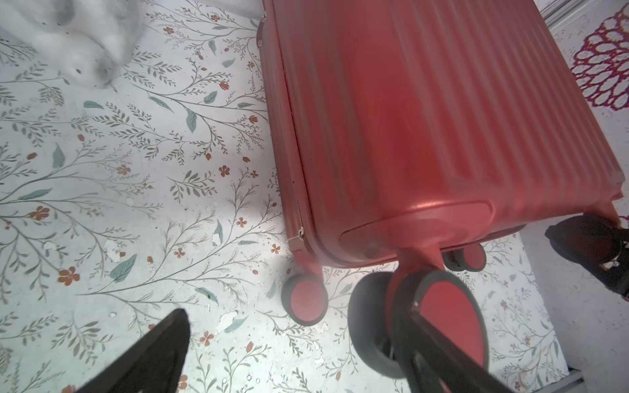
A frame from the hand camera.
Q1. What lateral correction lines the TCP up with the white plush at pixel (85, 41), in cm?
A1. Left by 24.9 cm.

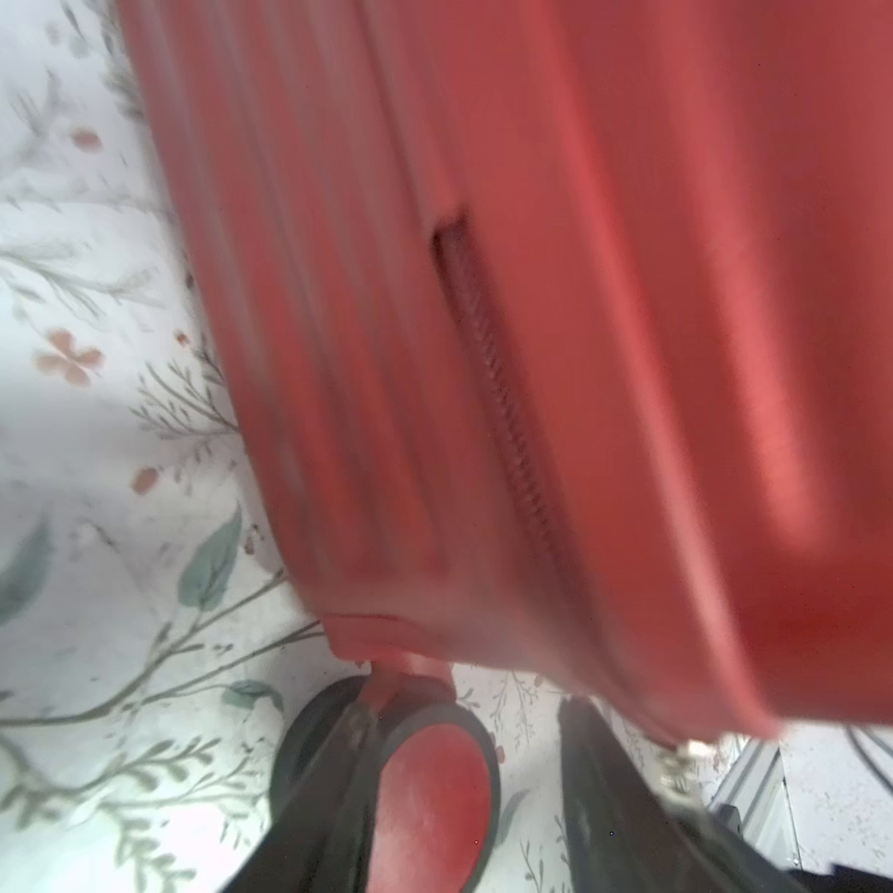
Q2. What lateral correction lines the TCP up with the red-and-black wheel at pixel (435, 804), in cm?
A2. Left by 1.3 cm.

